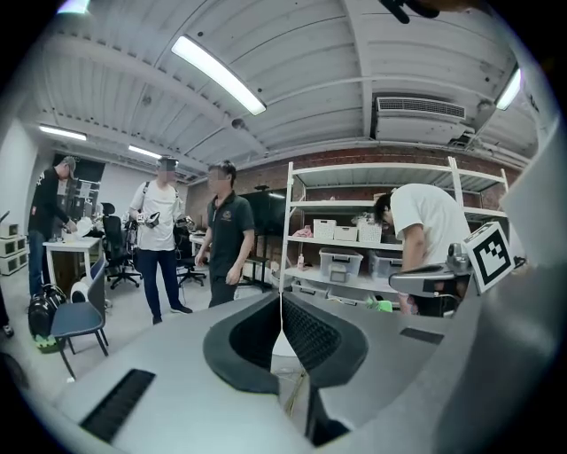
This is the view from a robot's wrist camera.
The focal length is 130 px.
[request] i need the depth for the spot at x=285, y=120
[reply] 1880 millimetres
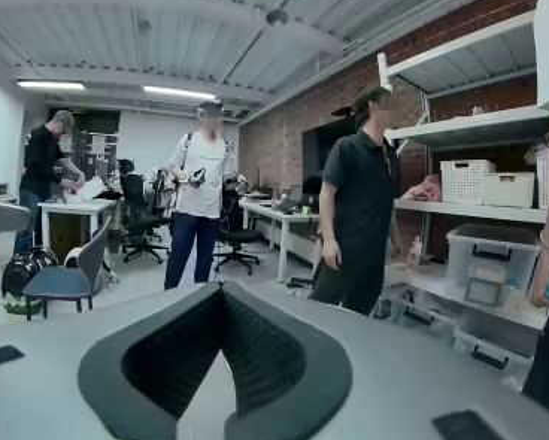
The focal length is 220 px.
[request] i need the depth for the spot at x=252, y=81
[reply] 3577 millimetres
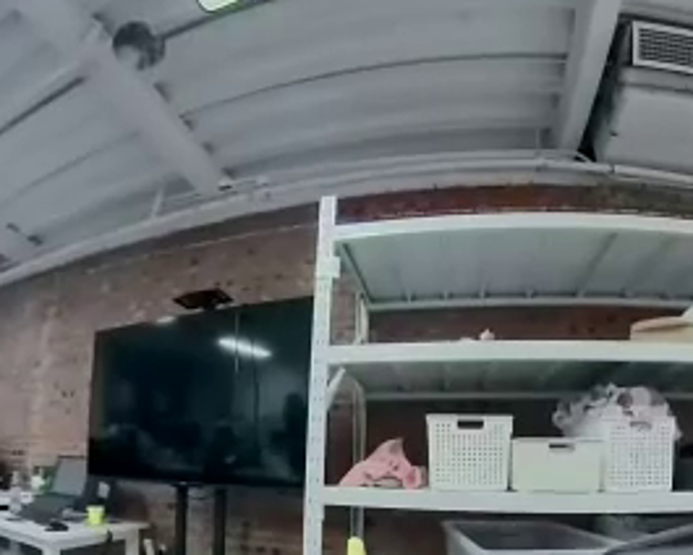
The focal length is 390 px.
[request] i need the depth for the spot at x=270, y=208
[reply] 2412 millimetres
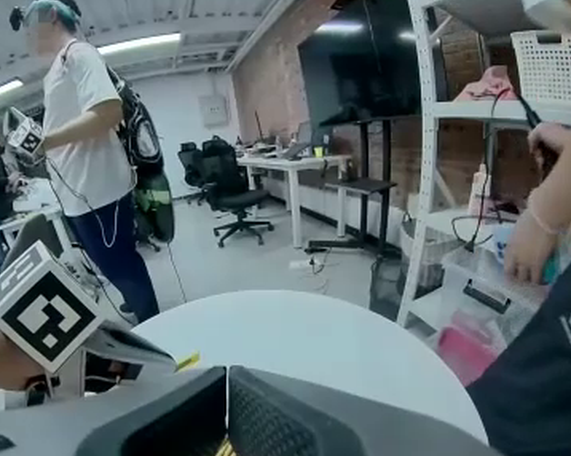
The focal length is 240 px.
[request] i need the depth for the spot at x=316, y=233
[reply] 2563 millimetres
